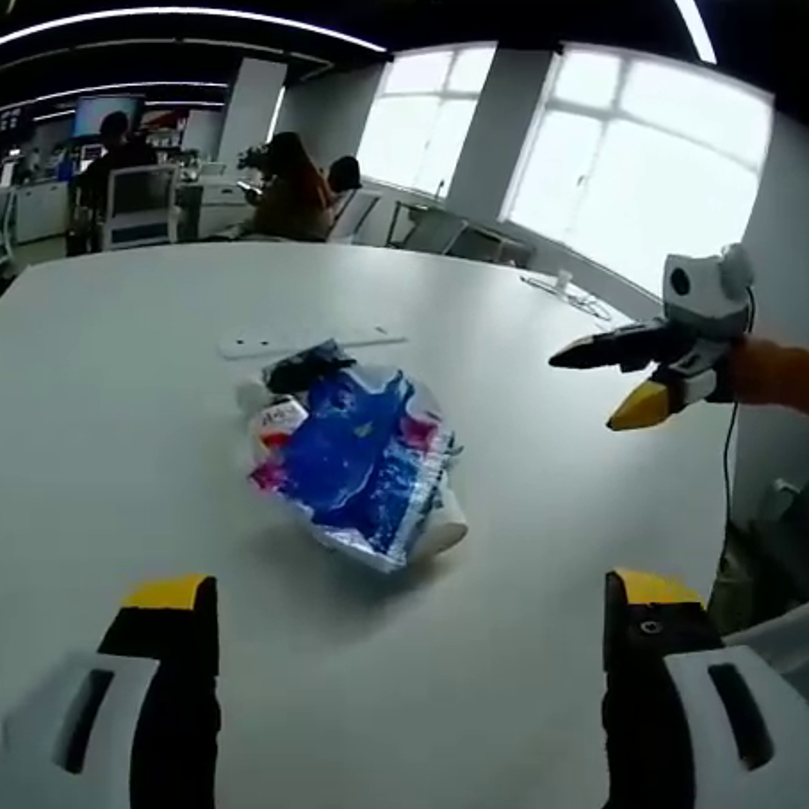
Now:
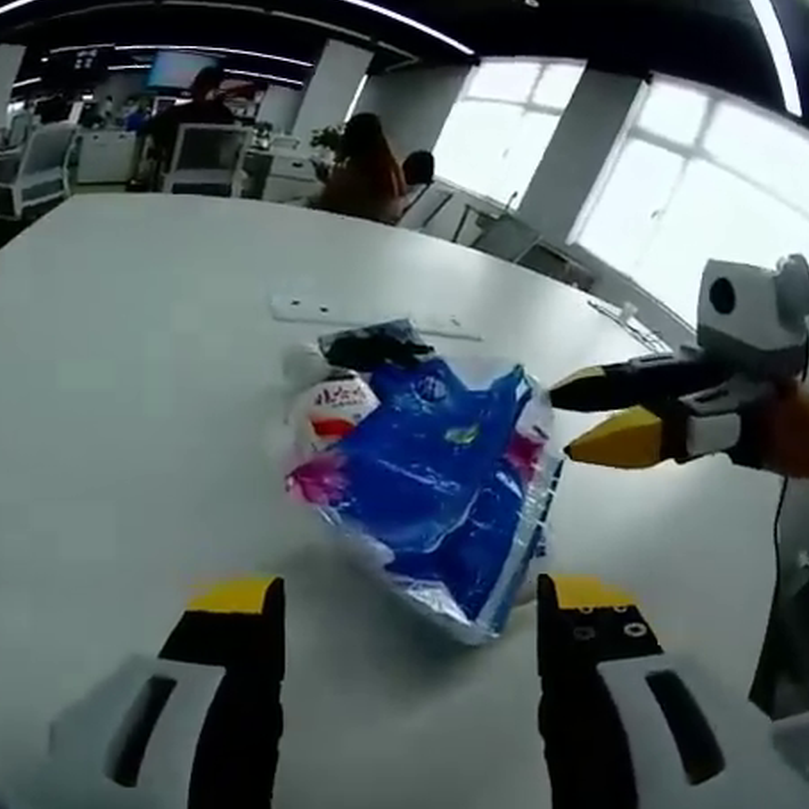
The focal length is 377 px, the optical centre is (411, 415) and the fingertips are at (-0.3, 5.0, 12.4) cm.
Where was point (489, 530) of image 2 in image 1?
[390, 493]
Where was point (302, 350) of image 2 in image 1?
[249, 382]
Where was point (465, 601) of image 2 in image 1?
[376, 542]
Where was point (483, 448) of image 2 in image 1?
[375, 436]
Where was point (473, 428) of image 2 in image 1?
[369, 424]
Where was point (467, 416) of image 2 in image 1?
[367, 415]
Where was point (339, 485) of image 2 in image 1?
[284, 477]
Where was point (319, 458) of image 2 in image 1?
[269, 462]
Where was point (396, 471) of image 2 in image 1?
[322, 462]
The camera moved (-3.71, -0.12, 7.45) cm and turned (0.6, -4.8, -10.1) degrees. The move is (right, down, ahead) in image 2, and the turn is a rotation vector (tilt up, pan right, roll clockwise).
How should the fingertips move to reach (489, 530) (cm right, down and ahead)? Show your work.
Same point in image 1: (390, 493)
Lens distortion: small
Corrected for the turn = (390, 493) rotated by (-0.6, 4.8, 10.1) degrees = (408, 495)
Shift in x = 408 - 489 = -81 px
Pixels from centre = 408 - 411 = -3 px
Depth = (focal length * move right - pixels from centre * move ahead) / shift = (377 * (-3.71) - (-3) * 7.45) / (-81) = (-1398.67 - (-22.35)) / (-81) = -1376.32 / (-81) = 17.0 cm
Right of the camera: about 3.7 cm
Down from the camera: about 5.4 cm
From the fingertips = (right, down, depth) - fingertips = (3.7, 5.4, 17.0) - (-0.3, 5.0, 12.4) = (4.0, 0.4, 4.6) cm
Would closing now pinch that exact spot? no
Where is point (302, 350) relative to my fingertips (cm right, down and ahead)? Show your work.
Same point in image 1: (249, 382)
Lens distortion: small
Corrected for the turn = (249, 382) rotated by (-0.6, 4.8, 10.1) degrees = (293, 363)
Shift in y = 363 - 350 = 13 px
Pixels from centre = 363 - 415 = -52 px
Depth = (focal length * move down - pixels from centre * move ahead) / shift = (377 * (-0.12) - (-52) * 7.45) / 13 = (-45.24 - (-387.4)) / 13 = 342.16 / 13 = 26.3 cm
Right of the camera: about -7.9 cm
Down from the camera: about -4.7 cm
From the fingertips = (right, down, depth) - fingertips = (-7.9, -4.7, 26.3) - (-0.3, 5.0, 12.4) = (-7.6, -9.7, 13.9) cm
Would closing now pinch that exact spot? no
